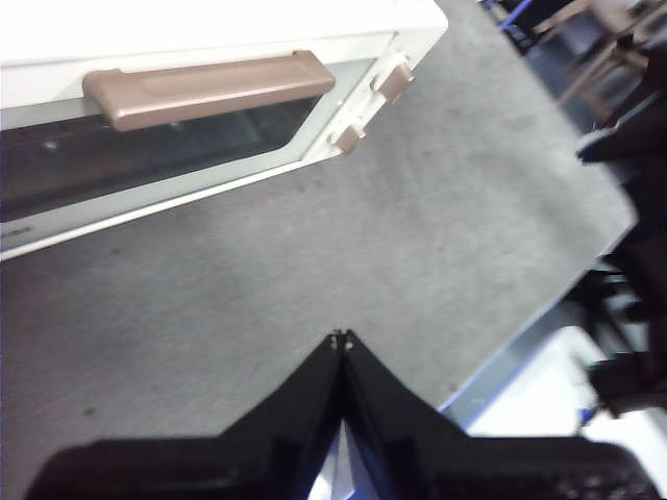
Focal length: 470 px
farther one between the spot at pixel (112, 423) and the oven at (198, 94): the spot at pixel (112, 423)
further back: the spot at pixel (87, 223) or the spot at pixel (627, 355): the spot at pixel (627, 355)
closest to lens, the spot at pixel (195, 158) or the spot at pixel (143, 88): the spot at pixel (143, 88)
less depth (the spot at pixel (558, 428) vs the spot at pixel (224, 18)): the spot at pixel (224, 18)
